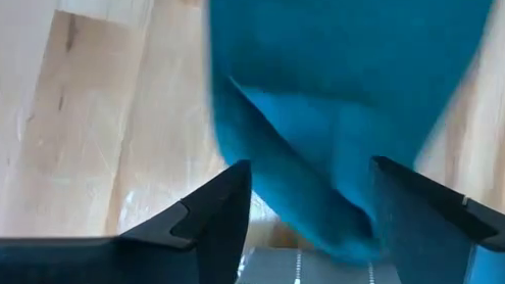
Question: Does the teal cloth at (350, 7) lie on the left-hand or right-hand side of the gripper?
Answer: Should be right.

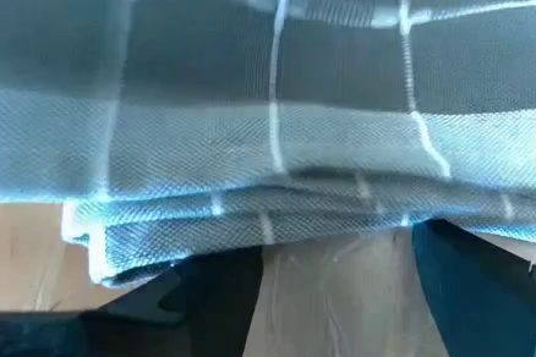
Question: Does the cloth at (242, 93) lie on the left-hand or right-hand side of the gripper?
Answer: Should be left.

